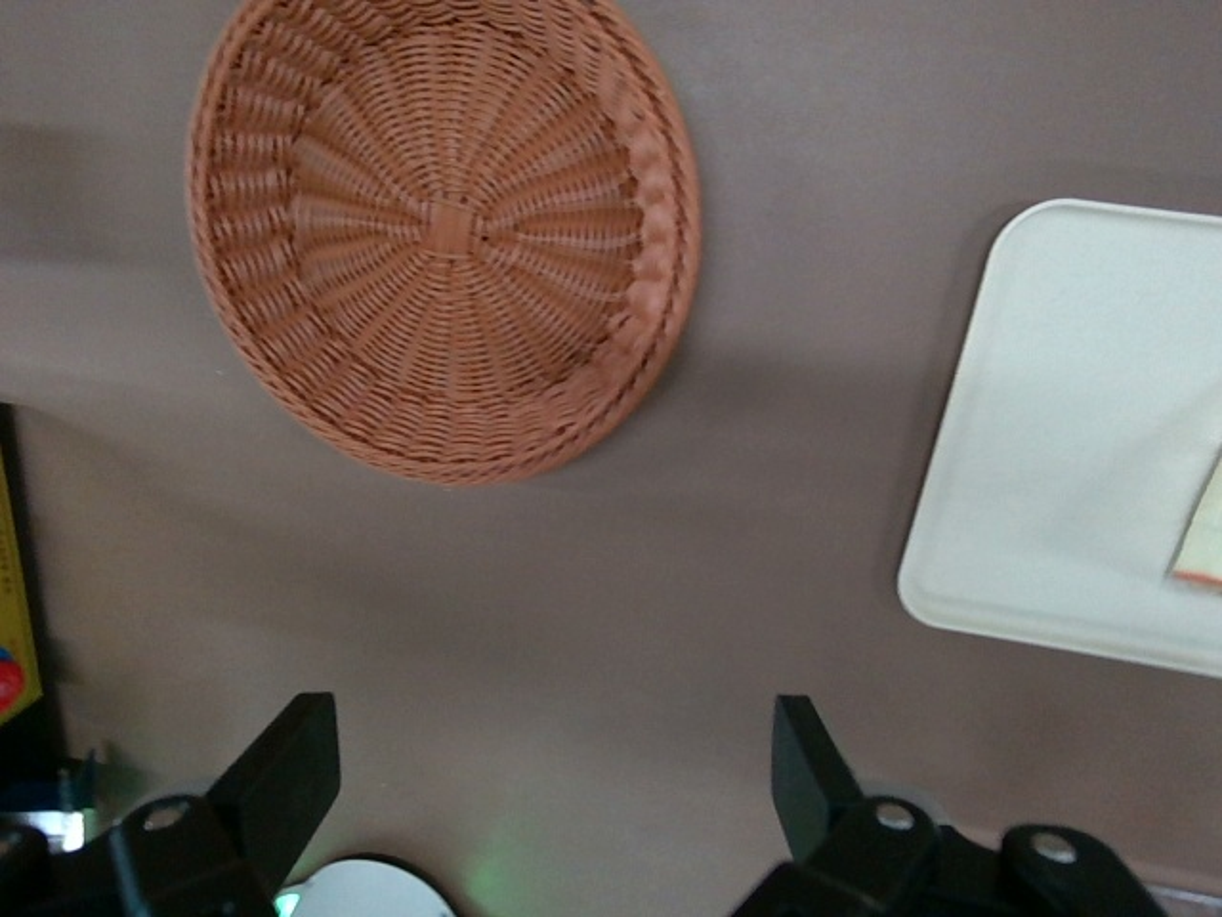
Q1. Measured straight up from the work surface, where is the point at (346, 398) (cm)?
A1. 3

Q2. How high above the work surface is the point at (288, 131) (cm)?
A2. 2

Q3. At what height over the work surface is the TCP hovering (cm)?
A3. 32

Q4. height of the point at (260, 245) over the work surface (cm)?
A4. 3

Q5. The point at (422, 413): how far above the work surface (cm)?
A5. 2

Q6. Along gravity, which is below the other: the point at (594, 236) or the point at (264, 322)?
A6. point at (594, 236)

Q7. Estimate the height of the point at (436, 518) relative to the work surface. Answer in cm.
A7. 0

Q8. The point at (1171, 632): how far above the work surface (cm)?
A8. 0

